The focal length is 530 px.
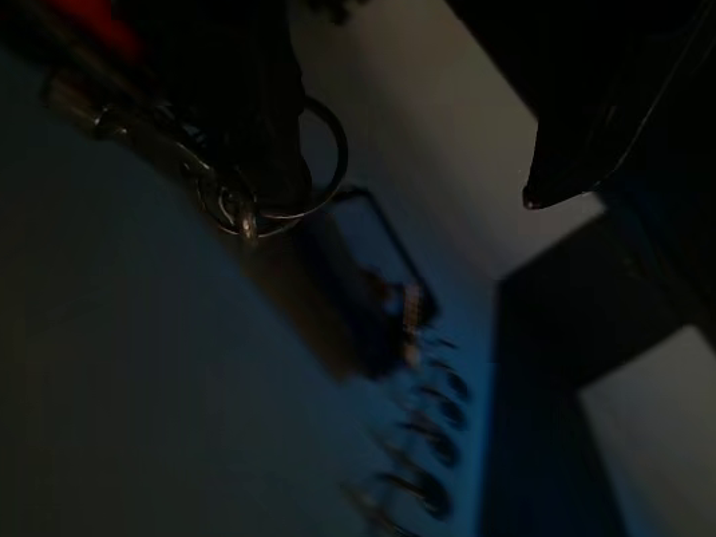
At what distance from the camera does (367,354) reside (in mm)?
261

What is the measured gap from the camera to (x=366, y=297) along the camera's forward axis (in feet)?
0.887

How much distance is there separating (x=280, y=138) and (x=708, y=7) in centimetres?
6.1

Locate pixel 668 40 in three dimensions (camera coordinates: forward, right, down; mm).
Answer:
(64, 39, -28)

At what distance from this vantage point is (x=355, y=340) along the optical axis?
256 millimetres

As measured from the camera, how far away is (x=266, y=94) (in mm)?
74

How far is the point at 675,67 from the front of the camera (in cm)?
6.7

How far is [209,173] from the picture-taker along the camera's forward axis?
0.111 m

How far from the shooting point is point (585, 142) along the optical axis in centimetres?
8.2

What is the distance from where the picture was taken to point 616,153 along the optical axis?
0.083 metres

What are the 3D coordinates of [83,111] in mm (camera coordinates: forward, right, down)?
(101, -52, -30)

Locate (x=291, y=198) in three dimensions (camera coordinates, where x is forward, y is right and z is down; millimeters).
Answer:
(104, -13, -14)

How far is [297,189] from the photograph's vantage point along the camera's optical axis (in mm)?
104
